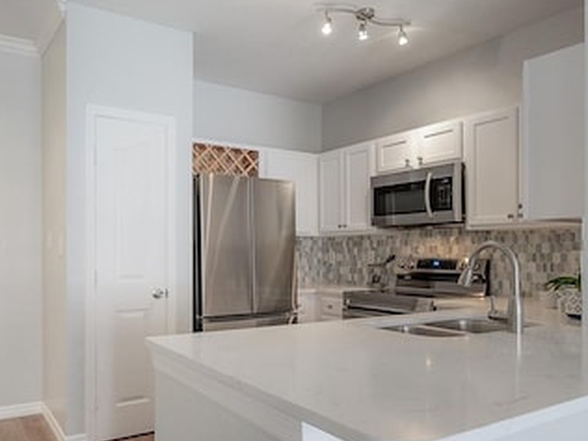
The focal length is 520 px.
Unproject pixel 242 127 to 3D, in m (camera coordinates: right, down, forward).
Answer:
(-0.50, -0.83, 4.77)

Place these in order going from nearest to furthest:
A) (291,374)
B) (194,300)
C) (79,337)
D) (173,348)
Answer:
(291,374), (173,348), (79,337), (194,300)

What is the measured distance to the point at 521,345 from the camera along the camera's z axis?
167 centimetres

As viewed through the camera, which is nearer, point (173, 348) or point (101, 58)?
point (173, 348)

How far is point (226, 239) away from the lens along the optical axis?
351cm

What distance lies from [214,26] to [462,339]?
2582 millimetres

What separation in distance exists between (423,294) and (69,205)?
98.1 inches

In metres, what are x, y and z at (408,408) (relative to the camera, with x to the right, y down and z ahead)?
(0.20, 0.34, 0.94)

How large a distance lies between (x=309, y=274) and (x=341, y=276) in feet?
0.99

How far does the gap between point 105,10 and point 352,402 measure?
2933 millimetres

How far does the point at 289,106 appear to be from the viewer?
16.8 feet

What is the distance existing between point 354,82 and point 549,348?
3487 millimetres

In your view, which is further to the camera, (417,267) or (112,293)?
(417,267)

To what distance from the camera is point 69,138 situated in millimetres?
2903

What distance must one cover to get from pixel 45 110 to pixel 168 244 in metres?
1.29

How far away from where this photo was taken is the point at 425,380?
1.17 meters

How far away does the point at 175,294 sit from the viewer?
3.27 metres

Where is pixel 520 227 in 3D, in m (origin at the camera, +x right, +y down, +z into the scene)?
(1.47, 0.07, 3.66)

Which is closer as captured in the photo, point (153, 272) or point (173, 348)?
point (173, 348)

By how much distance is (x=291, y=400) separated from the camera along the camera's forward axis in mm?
963

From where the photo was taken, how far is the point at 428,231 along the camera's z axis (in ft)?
14.2

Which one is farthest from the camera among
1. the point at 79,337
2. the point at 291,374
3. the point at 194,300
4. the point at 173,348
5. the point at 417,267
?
the point at 417,267

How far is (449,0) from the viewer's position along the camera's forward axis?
329 cm
